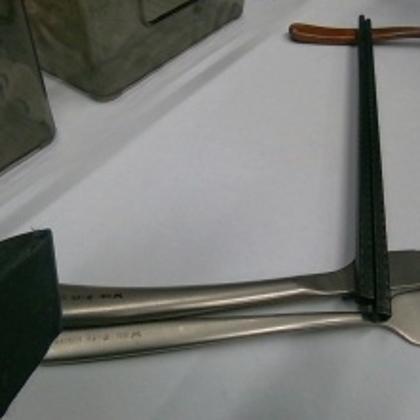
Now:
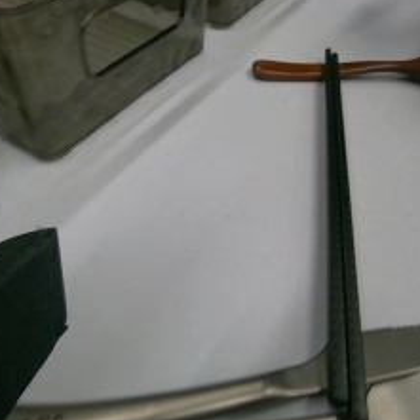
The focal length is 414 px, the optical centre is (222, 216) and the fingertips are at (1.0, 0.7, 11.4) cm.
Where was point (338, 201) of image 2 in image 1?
[368, 148]
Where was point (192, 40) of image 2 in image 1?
[233, 5]
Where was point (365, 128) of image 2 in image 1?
[396, 87]
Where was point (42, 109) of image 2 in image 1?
[101, 54]
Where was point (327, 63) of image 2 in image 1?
[361, 28]
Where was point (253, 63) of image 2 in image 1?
[290, 27]
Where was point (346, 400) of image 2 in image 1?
[372, 298]
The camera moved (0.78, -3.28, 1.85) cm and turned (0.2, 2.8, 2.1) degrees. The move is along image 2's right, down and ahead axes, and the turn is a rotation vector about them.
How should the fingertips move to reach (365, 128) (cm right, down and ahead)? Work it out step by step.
Match in image 1: (396, 87)
Lens distortion: small
With the camera's turn undone = (396, 87) rotated by (-0.2, -2.8, -2.1) degrees = (368, 85)
Disparity in y = 85 - 128 = -43 px
Pixels from centre = 85 - 216 = -131 px
Depth = (focal length · move down - pixels from centre · move ahead) / disparity = (414 · (-3.28) - (-131) · 1.85) / (-43) = (-1357.92 - (-242.35)) / (-43) = -1115.57 / (-43) = 25.9 cm
Right of the camera = (x - centre x) · depth / focal length = (365 - 222) · 25.9 / 414 = 8.9 cm
Down from the camera = (y - centre y) · depth / focal length = (128 - 216) · 25.9 / 414 = -5.5 cm
From the fingertips = (right, down, depth) - fingertips = (8.9, -5.5, 25.9) - (1.0, 0.7, 11.4) = (7.9, -6.2, 14.5) cm
Between the fingers? no
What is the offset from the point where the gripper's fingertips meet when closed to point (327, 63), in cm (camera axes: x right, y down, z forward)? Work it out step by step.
Match in image 1: (361, 28)
Lens distortion: small
With the camera's turn undone = (361, 28) rotated by (-0.2, -2.8, -2.1) degrees = (332, 28)
Disparity in y = 28 - 63 = -35 px
Pixels from centre = 28 - 216 = -188 px
Depth = (focal length · move down - pixels from centre · move ahead) / disparity = (414 · (-3.28) - (-188) · 1.85) / (-35) = (-1357.92 - (-347.8)) / (-35) = -1010.12 / (-35) = 28.9 cm
Right of the camera = (x - centre x) · depth / focal length = (327 - 222) · 28.9 / 414 = 7.3 cm
Down from the camera = (y - centre y) · depth / focal length = (63 - 216) · 28.9 / 414 = -10.7 cm
From the fingertips = (right, down, depth) - fingertips = (7.3, -10.7, 28.9) - (1.0, 0.7, 11.4) = (6.3, -11.4, 17.5) cm
Between the fingers? no
